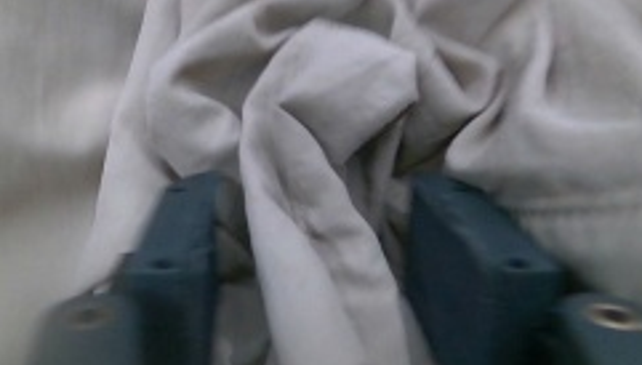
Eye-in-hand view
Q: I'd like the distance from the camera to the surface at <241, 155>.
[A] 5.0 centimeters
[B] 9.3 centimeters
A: [B] 9.3 centimeters
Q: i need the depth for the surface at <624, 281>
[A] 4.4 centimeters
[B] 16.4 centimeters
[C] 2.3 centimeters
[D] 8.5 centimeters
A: [D] 8.5 centimeters
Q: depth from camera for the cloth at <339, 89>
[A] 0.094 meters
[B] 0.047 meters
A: [A] 0.094 meters
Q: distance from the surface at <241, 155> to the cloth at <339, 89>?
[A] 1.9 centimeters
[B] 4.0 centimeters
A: [A] 1.9 centimeters
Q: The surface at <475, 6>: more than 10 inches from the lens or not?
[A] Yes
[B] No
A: [B] No
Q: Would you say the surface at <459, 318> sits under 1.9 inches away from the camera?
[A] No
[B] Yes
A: [A] No
